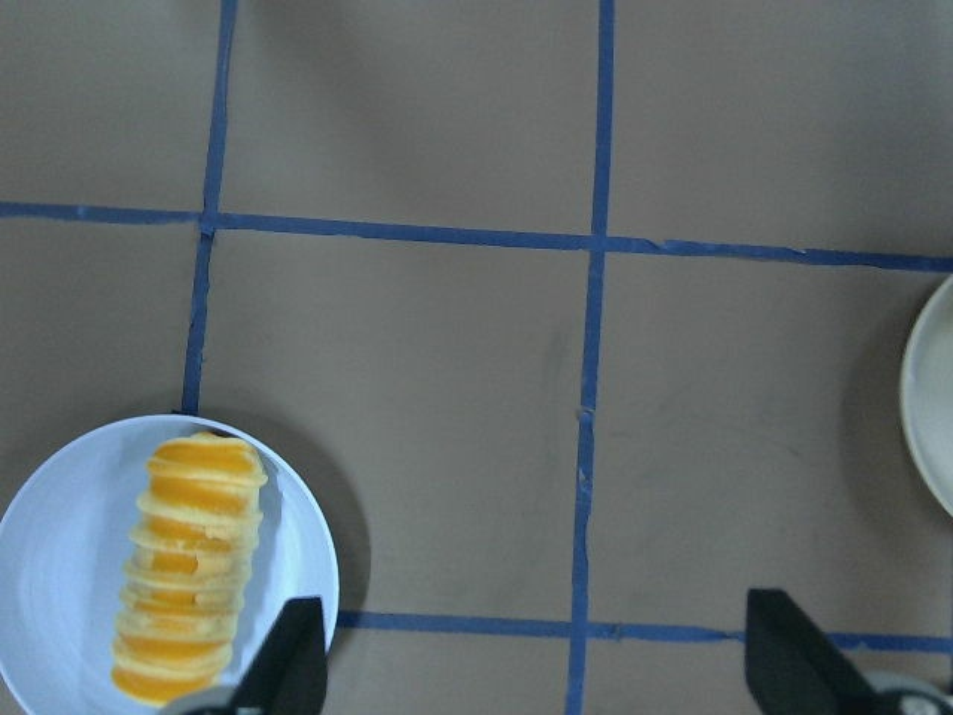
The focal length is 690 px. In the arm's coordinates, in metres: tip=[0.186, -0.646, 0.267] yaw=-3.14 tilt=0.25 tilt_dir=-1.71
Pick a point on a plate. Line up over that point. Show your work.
Plate: at (70, 517)
Where the gripper would land: (487, 510)
Offset right in the image ≈ -0.251 m
Offset up in the image ≈ 0.000 m
Image right, in the arm's axes = (cos(yaw), sin(yaw)) = (cos(-3.14), sin(-3.14)) = (-1.000, -0.002)
Image up, in the arm's axes = (-sin(yaw), cos(yaw)) = (0.002, -1.000)
Move = offset right · image right + offset up · image up = -0.251 · (-1.000, -0.002) + 0.000 · (0.002, -1.000) = (0.251, 0.001) m
New position = tip + move = (0.186, -0.646) + (0.251, 0.001) = (0.437, -0.645) m
Length of the move = √(0.251² + 0.001²) = 0.251 m
Lined up before moving (within 0.02 m)? 0.251 ≥ 0.02, so no
